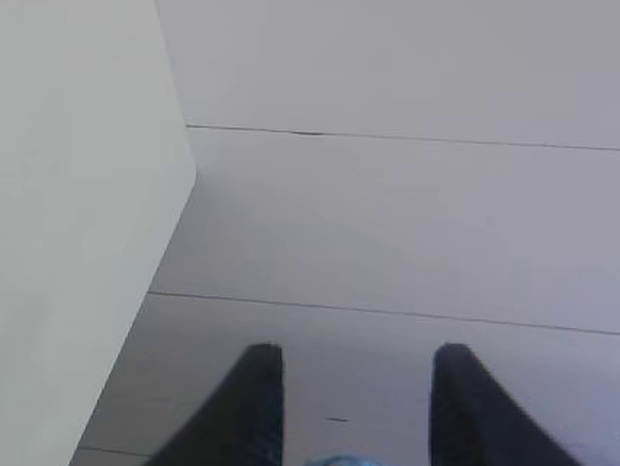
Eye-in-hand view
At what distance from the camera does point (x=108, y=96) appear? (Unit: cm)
85.4 centimeters

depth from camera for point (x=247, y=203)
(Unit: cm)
120.0 centimeters

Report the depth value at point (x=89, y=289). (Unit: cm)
84.2 centimeters

